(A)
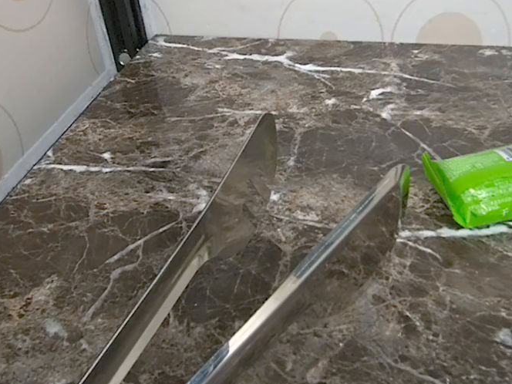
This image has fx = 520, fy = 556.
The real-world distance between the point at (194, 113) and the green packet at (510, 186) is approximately 0.223 meters.
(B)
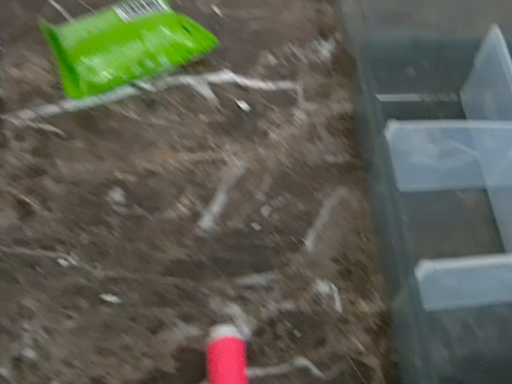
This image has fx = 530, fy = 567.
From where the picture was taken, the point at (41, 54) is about 0.328 meters away.
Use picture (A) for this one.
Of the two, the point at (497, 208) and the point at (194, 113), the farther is the point at (194, 113).
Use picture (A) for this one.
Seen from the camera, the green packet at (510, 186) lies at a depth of 0.276 meters.
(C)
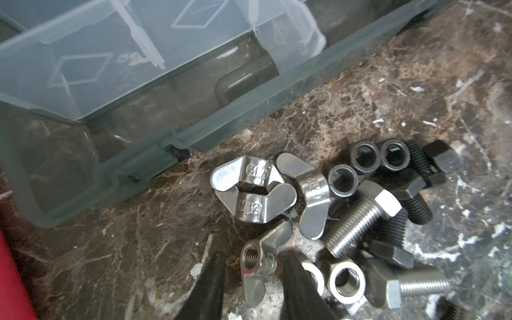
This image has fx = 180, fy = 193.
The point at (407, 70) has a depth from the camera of 0.144 meters.
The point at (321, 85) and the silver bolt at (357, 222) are 0.095 meters apart.
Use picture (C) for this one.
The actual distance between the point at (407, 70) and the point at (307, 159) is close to 0.106 meters.
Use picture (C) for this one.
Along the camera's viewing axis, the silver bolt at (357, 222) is 0.113 meters out.
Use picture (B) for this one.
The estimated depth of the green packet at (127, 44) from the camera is 0.306 meters.
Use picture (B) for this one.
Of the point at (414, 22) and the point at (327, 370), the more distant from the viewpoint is the point at (414, 22).
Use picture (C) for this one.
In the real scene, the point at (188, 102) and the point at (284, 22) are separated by 0.080 meters, point to point.
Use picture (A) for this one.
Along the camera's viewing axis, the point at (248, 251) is 0.287 meters out.
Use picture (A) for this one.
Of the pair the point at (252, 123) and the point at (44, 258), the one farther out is the point at (252, 123).
